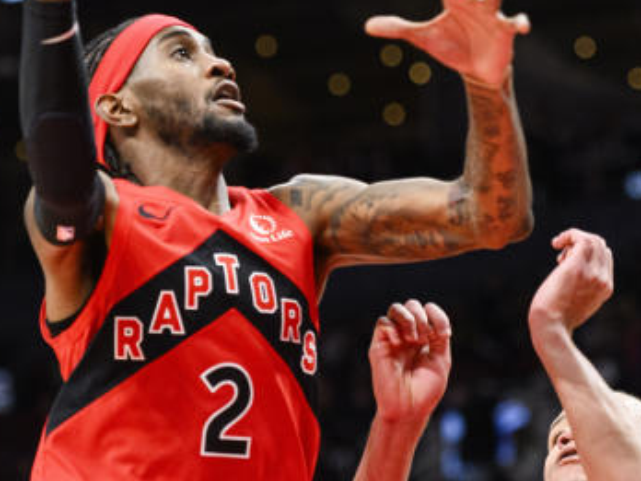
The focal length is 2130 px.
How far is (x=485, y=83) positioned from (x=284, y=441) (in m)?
0.97

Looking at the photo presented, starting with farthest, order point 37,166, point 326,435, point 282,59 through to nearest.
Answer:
point 282,59, point 326,435, point 37,166

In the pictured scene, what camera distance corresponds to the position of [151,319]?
197 inches

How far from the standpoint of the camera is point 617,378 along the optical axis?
22.2 m

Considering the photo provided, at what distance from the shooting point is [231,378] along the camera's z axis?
16.4 feet

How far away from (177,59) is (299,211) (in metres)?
0.51

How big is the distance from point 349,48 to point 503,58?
2654cm

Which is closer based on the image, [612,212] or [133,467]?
[133,467]

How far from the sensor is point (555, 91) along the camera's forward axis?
104ft

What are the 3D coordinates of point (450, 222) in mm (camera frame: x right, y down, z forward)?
(321, -46, 5285)

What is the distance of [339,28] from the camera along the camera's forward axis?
30.1m

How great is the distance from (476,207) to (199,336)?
76 centimetres

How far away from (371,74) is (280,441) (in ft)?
92.7

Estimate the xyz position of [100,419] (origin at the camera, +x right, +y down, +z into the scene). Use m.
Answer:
(-0.51, 0.42, 4.96)

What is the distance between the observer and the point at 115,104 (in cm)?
536

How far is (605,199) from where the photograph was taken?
84.4ft

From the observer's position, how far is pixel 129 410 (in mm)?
4941

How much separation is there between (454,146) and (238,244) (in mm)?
23851

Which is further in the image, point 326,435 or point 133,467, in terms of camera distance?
point 326,435

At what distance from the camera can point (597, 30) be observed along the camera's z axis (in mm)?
31127

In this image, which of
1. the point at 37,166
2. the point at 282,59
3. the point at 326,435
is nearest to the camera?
the point at 37,166

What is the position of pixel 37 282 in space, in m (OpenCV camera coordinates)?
(-3.94, 0.59, 29.64)

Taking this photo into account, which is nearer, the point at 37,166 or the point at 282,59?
the point at 37,166
